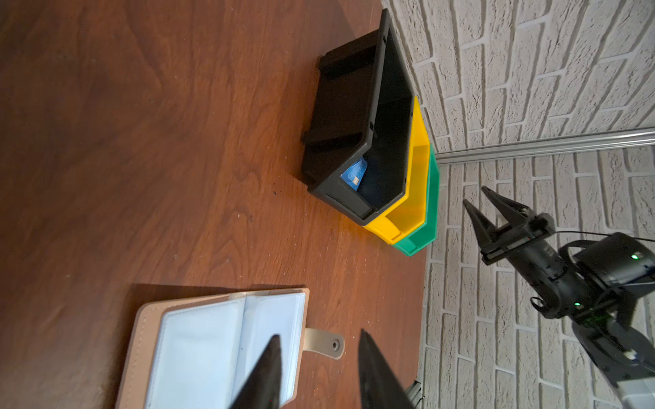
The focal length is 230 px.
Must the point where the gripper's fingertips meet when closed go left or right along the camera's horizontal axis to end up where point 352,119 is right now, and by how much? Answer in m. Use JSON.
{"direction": "right", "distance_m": 0.029}

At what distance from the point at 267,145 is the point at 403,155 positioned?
0.183 m

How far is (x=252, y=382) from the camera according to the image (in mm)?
69

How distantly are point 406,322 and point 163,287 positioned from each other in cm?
60.9

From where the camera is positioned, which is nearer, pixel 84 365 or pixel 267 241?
pixel 84 365

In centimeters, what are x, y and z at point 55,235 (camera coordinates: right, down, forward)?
(-12.7, 1.2, 10.9)

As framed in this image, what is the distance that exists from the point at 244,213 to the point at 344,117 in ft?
0.437

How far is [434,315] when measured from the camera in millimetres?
785

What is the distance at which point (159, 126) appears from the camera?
142 mm

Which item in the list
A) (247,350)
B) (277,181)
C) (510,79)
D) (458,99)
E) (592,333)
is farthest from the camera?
(458,99)

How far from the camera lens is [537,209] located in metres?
0.714

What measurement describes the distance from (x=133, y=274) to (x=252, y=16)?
0.684 ft

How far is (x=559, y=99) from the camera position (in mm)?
583

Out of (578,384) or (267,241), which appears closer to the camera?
(267,241)

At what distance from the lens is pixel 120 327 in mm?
128

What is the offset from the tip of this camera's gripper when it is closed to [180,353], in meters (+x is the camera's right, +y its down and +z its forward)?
(-0.093, 0.038, 0.054)

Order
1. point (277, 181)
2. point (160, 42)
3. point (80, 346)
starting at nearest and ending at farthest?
point (80, 346)
point (160, 42)
point (277, 181)

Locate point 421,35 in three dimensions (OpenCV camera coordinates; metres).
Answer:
(0.217, -0.358, 0.503)

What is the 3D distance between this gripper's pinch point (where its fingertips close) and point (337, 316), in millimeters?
244

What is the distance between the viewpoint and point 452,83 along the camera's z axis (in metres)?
0.600

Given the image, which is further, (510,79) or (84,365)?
(510,79)

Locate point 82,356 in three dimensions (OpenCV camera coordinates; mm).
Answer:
(-122, 70, 116)

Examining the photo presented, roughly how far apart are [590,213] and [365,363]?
93.5cm

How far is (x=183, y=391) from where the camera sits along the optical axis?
151 millimetres

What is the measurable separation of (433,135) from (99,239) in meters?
0.888

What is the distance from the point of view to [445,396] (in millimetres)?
710

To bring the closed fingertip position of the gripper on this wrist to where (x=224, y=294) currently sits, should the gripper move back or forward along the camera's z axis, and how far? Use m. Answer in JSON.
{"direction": "forward", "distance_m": 0.079}
